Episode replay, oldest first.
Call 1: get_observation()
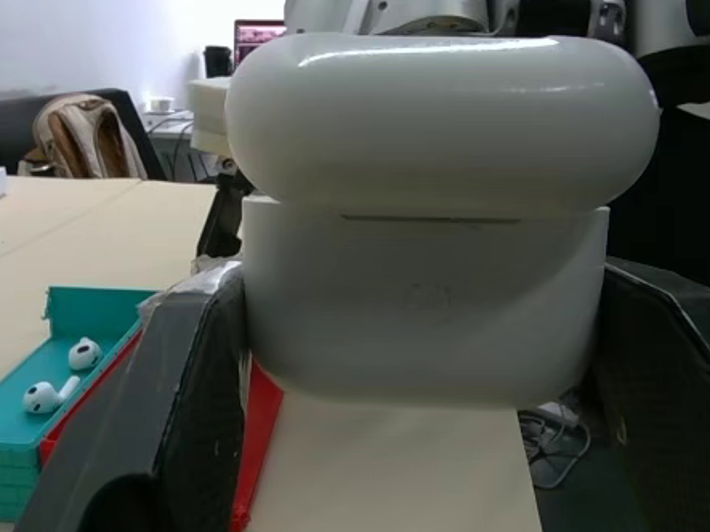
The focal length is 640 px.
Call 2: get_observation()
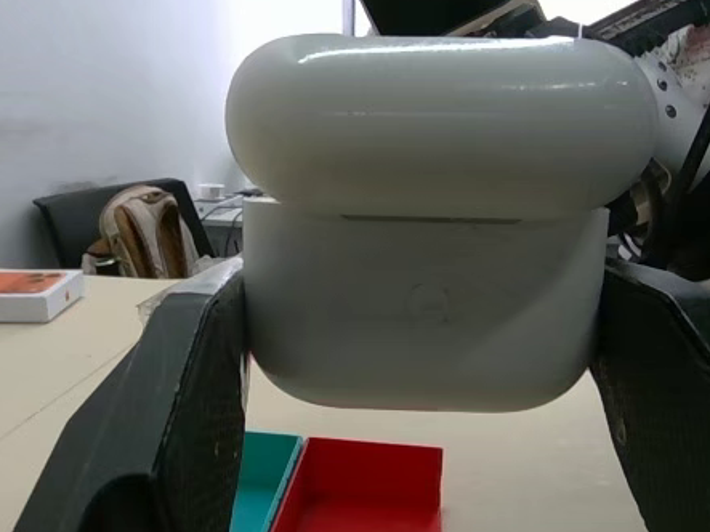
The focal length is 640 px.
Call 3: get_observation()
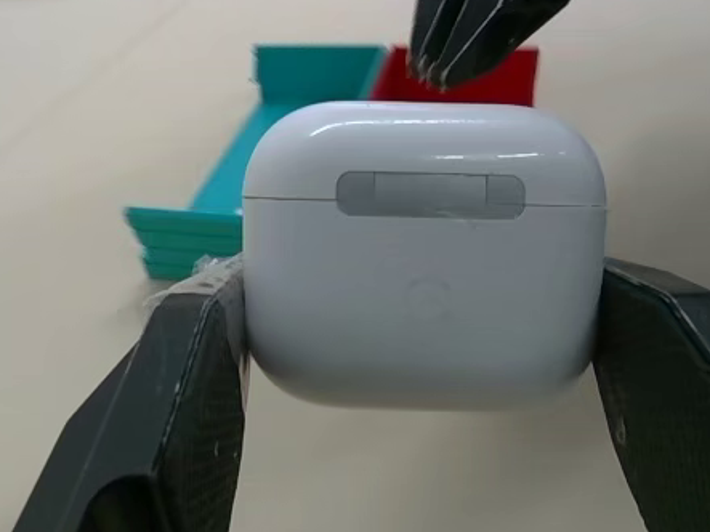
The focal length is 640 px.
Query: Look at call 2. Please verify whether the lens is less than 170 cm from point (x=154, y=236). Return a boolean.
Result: true
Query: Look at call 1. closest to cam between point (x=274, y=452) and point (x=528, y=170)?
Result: point (x=528, y=170)
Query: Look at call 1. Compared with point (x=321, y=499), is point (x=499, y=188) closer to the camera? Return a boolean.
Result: true
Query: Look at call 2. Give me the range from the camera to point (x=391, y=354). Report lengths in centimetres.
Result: 9.0 cm
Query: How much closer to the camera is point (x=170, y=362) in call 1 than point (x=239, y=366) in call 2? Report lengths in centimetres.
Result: 2.4 cm
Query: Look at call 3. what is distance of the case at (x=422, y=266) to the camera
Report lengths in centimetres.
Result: 8.6 cm
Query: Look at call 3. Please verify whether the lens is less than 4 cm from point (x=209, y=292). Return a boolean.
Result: false
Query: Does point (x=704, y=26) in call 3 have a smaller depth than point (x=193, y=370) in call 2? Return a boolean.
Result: false
